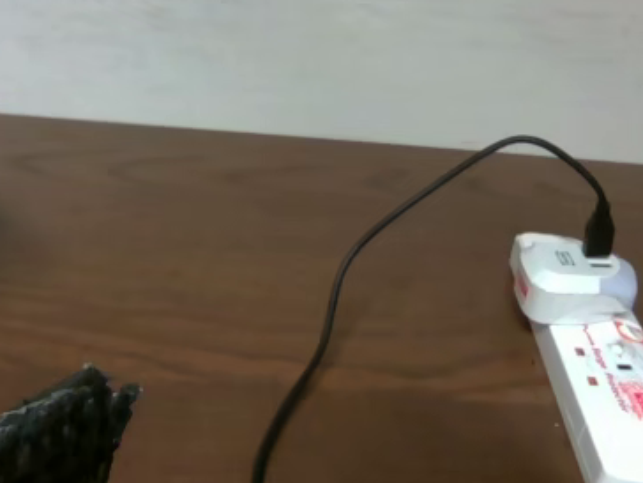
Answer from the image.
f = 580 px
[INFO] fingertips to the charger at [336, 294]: 28.9 cm.
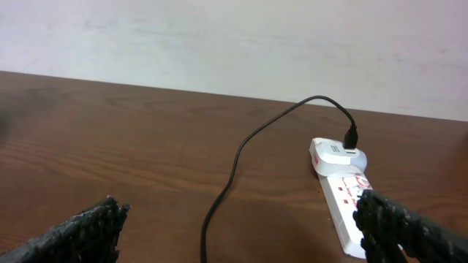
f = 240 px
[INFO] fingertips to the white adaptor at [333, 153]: 27.4 cm.
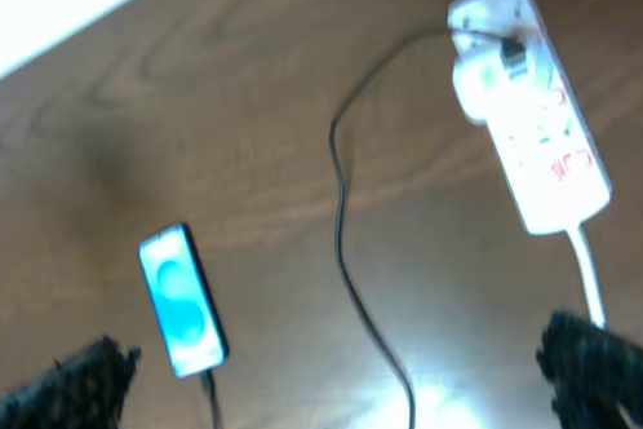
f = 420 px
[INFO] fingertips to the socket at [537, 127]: 31.4 cm.
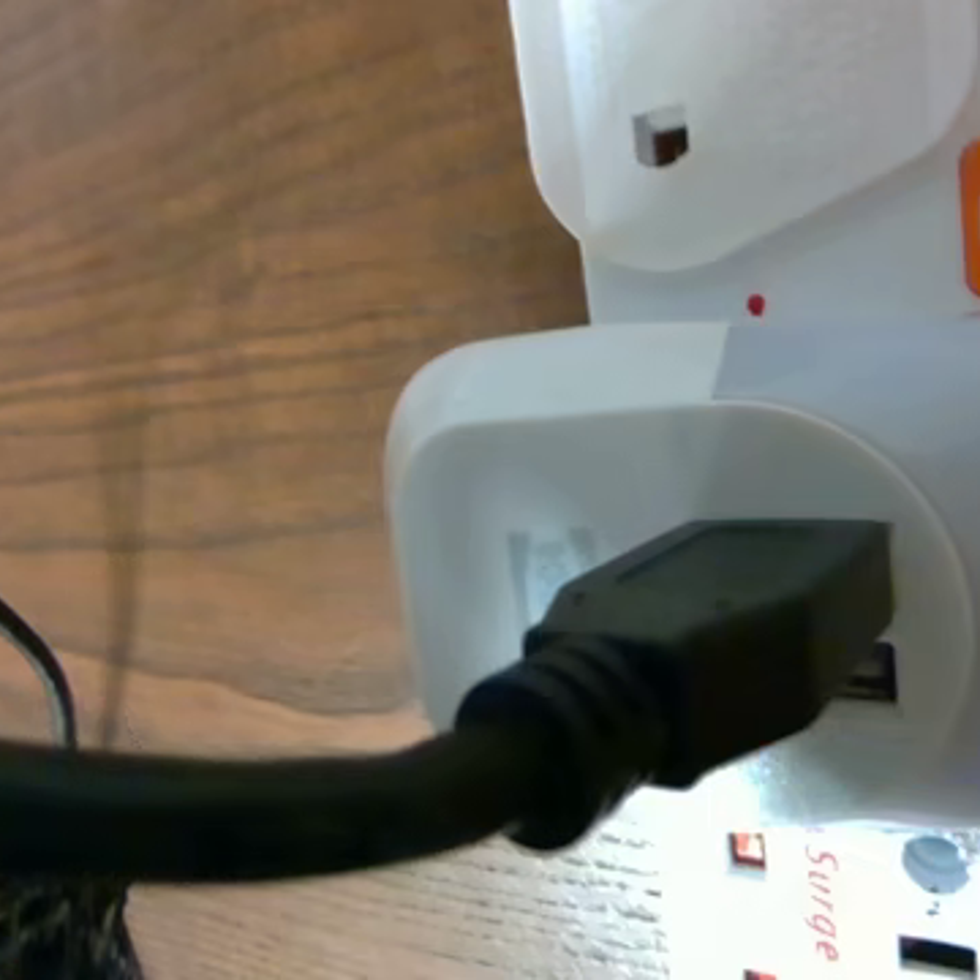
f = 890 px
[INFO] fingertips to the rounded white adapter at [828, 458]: 5.2 cm.
